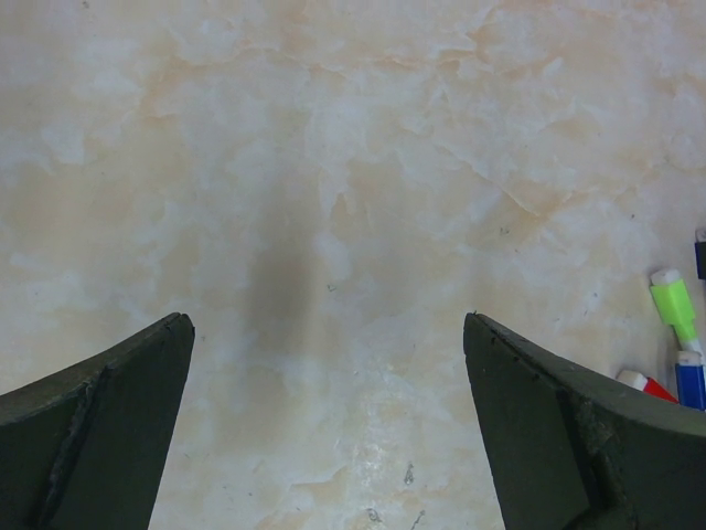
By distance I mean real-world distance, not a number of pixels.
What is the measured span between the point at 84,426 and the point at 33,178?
0.524ft

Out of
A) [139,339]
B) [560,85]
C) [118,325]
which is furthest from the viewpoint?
[560,85]

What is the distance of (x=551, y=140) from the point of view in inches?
10.85

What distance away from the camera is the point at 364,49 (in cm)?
24.7

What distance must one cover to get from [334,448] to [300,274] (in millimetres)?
83

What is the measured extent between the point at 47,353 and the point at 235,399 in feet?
0.265

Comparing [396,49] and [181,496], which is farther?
[396,49]

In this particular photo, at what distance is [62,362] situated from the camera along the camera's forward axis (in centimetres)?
19.2

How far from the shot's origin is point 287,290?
22.3cm

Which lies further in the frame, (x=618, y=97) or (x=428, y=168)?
(x=618, y=97)

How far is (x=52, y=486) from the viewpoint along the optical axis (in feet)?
0.234

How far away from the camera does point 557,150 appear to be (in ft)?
0.907

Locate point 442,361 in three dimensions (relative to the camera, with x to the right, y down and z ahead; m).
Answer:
(0.045, 0.049, 0.243)

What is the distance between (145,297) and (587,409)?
0.179 meters

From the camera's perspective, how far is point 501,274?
258 mm

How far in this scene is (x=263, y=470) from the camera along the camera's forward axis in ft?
0.696

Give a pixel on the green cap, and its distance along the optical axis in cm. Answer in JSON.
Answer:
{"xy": [672, 300], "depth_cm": 27.6}

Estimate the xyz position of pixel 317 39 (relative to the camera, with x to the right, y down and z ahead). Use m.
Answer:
(-0.019, -0.114, 0.240)
